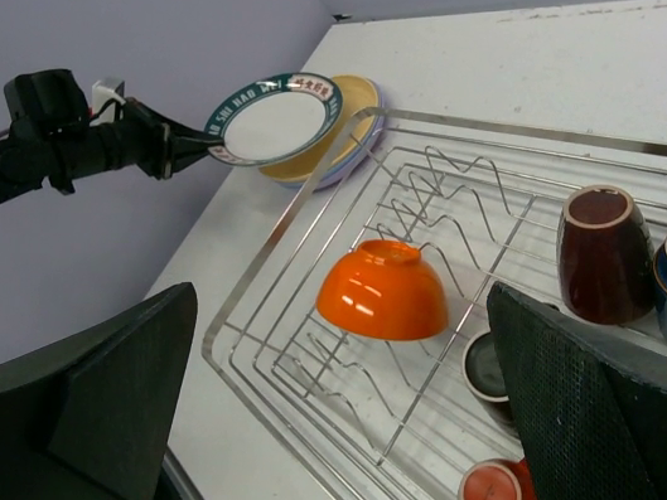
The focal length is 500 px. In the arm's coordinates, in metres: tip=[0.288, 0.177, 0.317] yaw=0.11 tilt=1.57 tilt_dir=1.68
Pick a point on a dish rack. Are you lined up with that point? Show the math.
Dish rack: pixel (381, 420)
Spot straight below the gripper: (589, 475)
Error right in the picture ~ -0.164 m
Error up in the picture ~ 0.066 m
Picture right, in the arm's axes = (cos(yaw), sin(yaw)) = (cos(0.11), sin(0.11)) = (0.994, 0.110)
Picture up, in the arm's axes = (-sin(yaw), cos(yaw)) = (-0.110, 0.994)
Move = error right * picture right + error up * picture up = -0.164 * (0.994, 0.110) + 0.066 * (-0.110, 0.994) = (-0.170, 0.048) m
Target = tip + move = (0.288, 0.177) + (-0.170, 0.048) = (0.118, 0.225) m
Distance to move = sqrt((-0.170)**2 + 0.048**2) = 0.177 m
Lined up (within 0.02 m)? 0.177 >= 0.02, so no
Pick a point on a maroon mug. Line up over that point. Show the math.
Maroon mug: pixel (603, 234)
Spot straight below the gripper: (589, 475)
Error right in the picture ~ 0.067 m
Error up in the picture ~ 0.109 m
Picture right, in the arm's axes = (cos(yaw), sin(yaw)) = (cos(0.11), sin(0.11)) = (0.994, 0.110)
Picture up, in the arm's axes = (-sin(yaw), cos(yaw)) = (-0.110, 0.994)
Move = error right * picture right + error up * picture up = 0.067 * (0.994, 0.110) + 0.109 * (-0.110, 0.994) = (0.055, 0.116) m
Target = tip + move = (0.288, 0.177) + (0.055, 0.116) = (0.343, 0.293) m
Distance to move = sqrt(0.055**2 + 0.116**2) = 0.128 m
Lined up to begin with (within 0.02 m)? 0.128 >= 0.02, so no
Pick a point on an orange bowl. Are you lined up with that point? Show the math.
Orange bowl: pixel (381, 294)
Spot straight below the gripper: (589, 475)
Error right in the picture ~ -0.094 m
Error up in the picture ~ 0.123 m
Picture right, in the arm's axes = (cos(yaw), sin(yaw)) = (cos(0.11), sin(0.11)) = (0.994, 0.110)
Picture up, in the arm's axes = (-sin(yaw), cos(yaw)) = (-0.110, 0.994)
Move = error right * picture right + error up * picture up = -0.094 * (0.994, 0.110) + 0.123 * (-0.110, 0.994) = (-0.107, 0.112) m
Target = tip + move = (0.288, 0.177) + (-0.107, 0.112) = (0.181, 0.289) m
Distance to move = sqrt((-0.107)**2 + 0.112**2) = 0.155 m
Lined up (within 0.02 m)? 0.155 >= 0.02, so no
